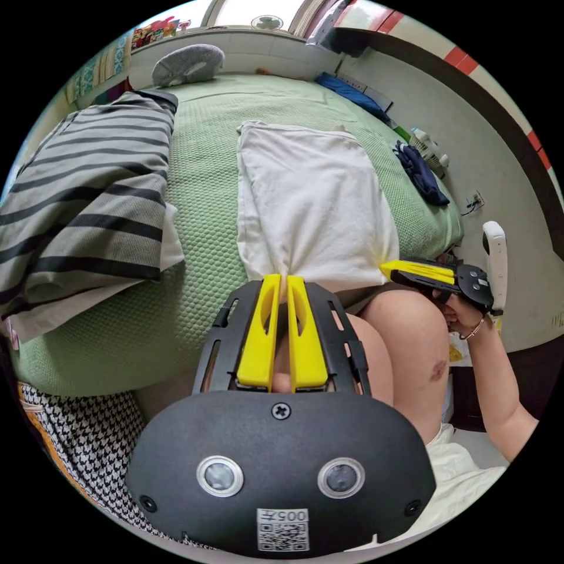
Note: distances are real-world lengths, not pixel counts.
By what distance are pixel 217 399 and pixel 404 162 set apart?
81.2 centimetres

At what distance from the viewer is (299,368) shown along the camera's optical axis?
0.221 feet

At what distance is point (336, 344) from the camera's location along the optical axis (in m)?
0.08

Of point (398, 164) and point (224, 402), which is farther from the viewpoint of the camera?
point (398, 164)

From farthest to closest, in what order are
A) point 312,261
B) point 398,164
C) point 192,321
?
point 398,164
point 312,261
point 192,321

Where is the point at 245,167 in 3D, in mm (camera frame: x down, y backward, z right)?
(-210, -242, -68)

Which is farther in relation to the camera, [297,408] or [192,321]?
[192,321]

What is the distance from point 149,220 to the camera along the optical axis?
0.401ft

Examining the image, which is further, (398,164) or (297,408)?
(398,164)

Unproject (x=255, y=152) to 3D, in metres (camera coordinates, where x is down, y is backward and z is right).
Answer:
(-0.259, -0.254, -0.056)

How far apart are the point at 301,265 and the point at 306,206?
4.04 inches

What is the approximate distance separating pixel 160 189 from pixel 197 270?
111 millimetres

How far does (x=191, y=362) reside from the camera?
202 mm

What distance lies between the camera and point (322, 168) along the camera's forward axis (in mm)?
279

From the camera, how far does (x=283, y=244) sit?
0.711 ft

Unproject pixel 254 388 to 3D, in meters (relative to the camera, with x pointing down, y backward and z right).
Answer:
(0.043, -0.062, -0.013)

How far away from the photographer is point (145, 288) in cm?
17.4

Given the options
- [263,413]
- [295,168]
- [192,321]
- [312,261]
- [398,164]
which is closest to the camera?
[263,413]

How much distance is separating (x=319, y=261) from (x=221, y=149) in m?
0.30

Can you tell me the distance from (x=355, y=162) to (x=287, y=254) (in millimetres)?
305

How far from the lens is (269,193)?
24.5 centimetres

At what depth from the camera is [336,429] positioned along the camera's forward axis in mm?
40

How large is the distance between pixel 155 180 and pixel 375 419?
0.25 m
